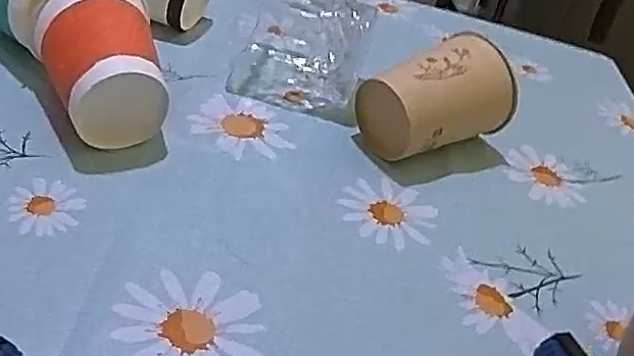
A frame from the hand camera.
1. how wide the beige cup @ (459, 90) is?
Options: 0.11 m | 0.22 m | 0.06 m
0.06 m
2. distance camera the beige cup @ (459, 90)
Options: 0.36 m | 0.19 m
0.36 m
